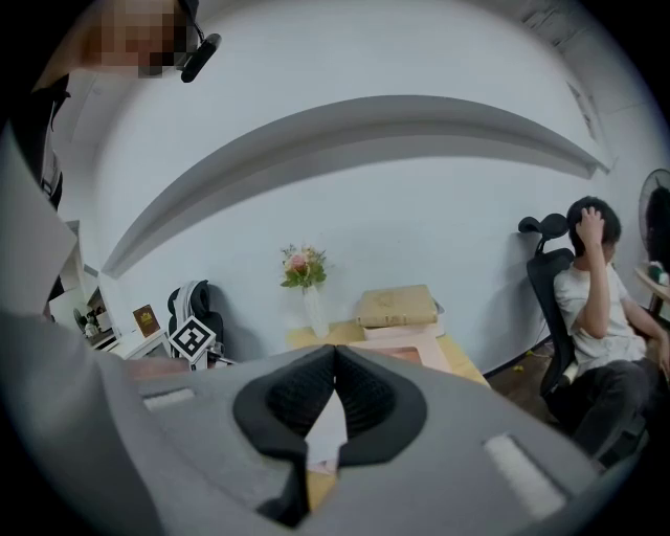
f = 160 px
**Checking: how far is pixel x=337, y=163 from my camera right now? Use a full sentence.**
The distance from the camera to pixel x=337, y=163 is 53.3 cm.

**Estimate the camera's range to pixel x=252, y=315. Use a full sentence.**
Pixel x=252, y=315 appears at a camera distance of 70.8 cm.

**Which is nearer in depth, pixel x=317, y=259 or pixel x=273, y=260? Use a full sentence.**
Between pixel x=317, y=259 and pixel x=273, y=260, the one closer to the camera is pixel x=317, y=259.

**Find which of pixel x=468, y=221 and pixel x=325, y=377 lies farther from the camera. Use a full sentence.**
Between pixel x=468, y=221 and pixel x=325, y=377, the one lying at greater depth is pixel x=468, y=221.

